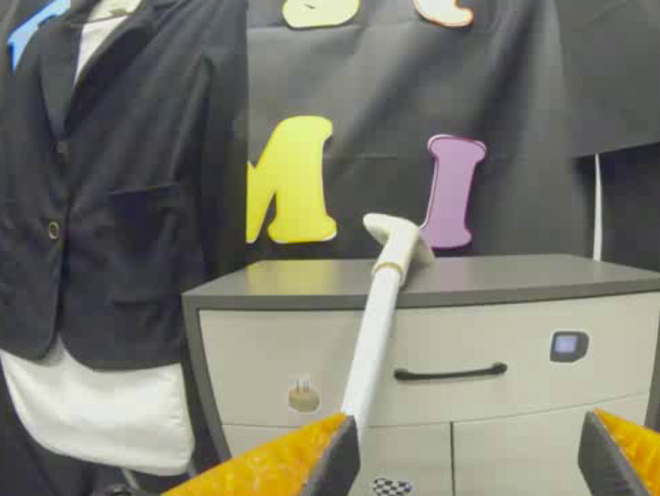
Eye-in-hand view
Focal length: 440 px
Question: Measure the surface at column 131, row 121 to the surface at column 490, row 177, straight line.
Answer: 79.5 centimetres

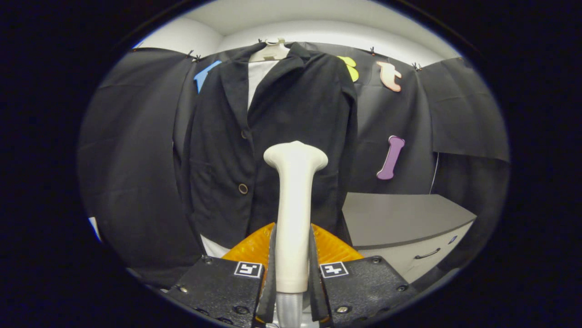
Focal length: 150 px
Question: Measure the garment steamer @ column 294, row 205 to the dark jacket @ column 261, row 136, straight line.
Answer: 19.9 centimetres

